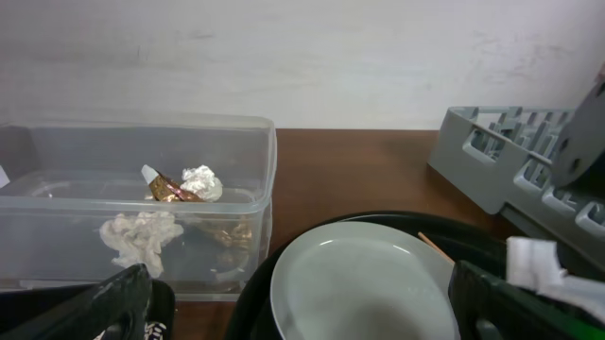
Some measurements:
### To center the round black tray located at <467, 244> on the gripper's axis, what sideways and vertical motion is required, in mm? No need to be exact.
196 mm right, 166 mm down

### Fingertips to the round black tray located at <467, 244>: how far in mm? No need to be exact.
336 mm

